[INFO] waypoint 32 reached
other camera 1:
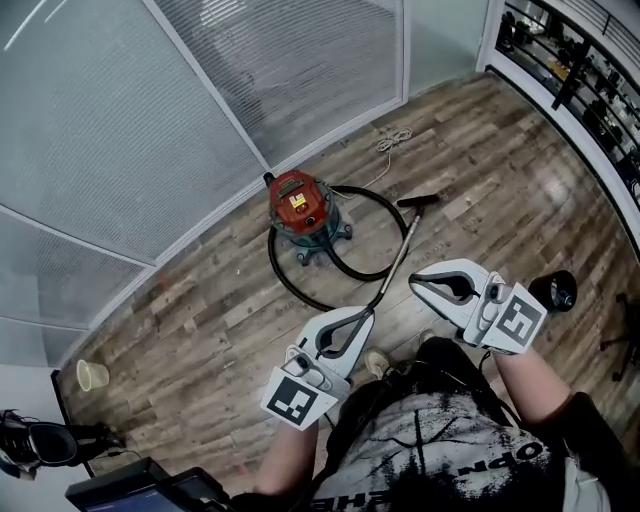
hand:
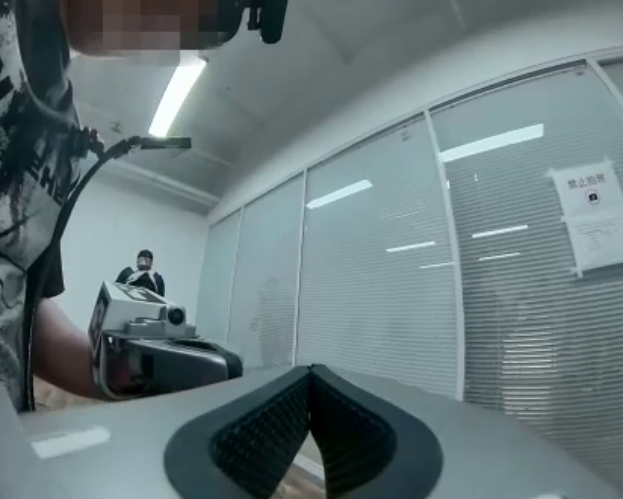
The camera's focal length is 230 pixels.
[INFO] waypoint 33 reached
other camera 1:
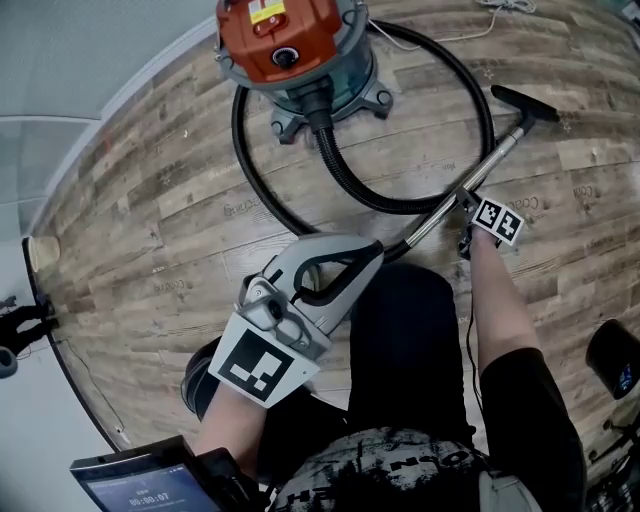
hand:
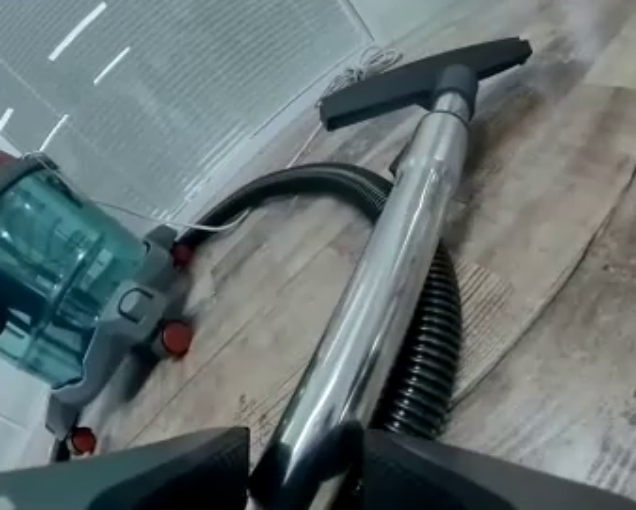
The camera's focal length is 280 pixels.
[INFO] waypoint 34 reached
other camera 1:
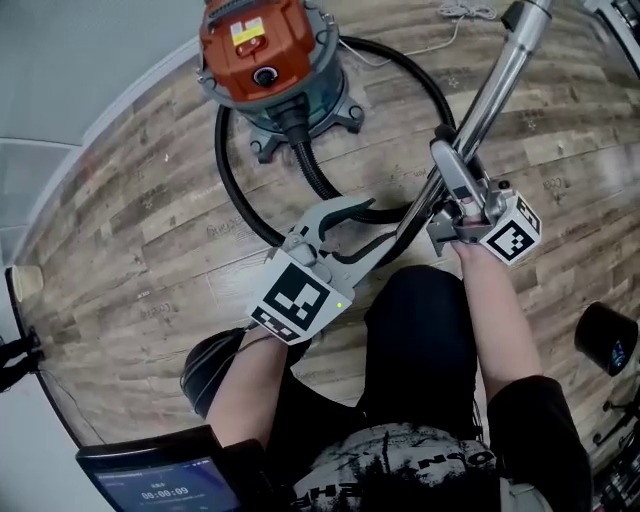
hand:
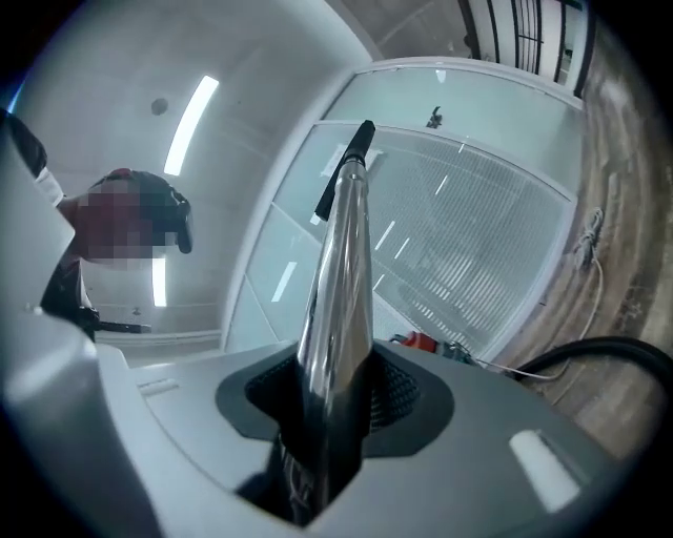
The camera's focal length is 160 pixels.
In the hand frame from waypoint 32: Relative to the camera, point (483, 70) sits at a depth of 1.0 m.
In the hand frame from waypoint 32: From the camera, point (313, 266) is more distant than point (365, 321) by 0.4 m.
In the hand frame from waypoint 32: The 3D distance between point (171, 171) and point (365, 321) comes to 3.1 m.
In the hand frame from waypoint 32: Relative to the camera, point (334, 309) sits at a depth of 1.4 m.
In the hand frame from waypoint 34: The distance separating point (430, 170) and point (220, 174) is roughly 2.9 m.
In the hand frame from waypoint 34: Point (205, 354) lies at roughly 2.4 m from the camera.
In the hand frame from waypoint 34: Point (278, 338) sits 1.5 m from the camera.
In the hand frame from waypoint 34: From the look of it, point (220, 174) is 2.0 m from the camera.
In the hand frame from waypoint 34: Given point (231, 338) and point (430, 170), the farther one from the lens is point (231, 338).
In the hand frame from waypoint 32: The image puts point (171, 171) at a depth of 2.8 m.
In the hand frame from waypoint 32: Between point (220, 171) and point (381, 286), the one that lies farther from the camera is point (220, 171).
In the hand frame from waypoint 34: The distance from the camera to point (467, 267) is 0.7 m.
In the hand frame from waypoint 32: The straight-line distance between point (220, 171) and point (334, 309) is 2.9 m.
